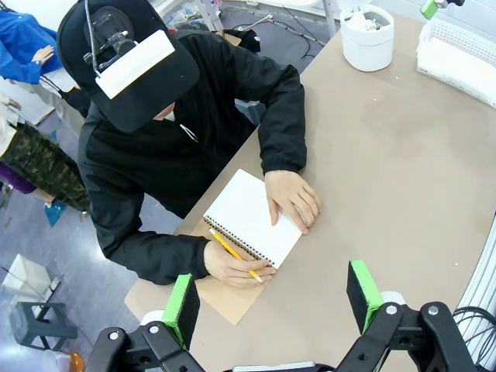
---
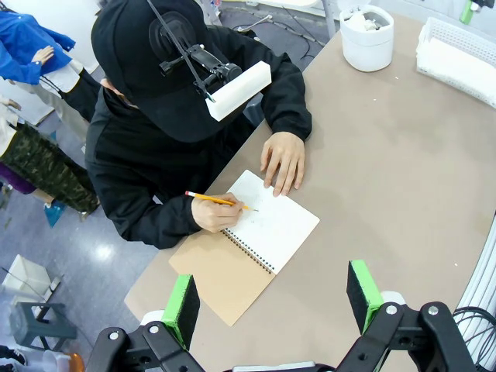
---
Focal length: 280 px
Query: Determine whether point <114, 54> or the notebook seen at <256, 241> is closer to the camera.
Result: point <114, 54>
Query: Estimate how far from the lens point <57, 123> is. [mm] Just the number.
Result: 2727
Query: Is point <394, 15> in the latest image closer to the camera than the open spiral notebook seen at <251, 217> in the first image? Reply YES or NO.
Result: NO
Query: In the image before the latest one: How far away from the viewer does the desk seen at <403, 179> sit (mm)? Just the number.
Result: 523
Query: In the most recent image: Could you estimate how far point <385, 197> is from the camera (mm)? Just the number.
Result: 522
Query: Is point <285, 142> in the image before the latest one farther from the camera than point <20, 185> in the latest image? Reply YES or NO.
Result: NO
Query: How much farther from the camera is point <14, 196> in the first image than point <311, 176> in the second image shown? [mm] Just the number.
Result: 1892
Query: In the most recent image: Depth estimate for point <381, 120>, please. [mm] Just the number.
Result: 592
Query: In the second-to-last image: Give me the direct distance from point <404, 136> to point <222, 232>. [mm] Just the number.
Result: 462
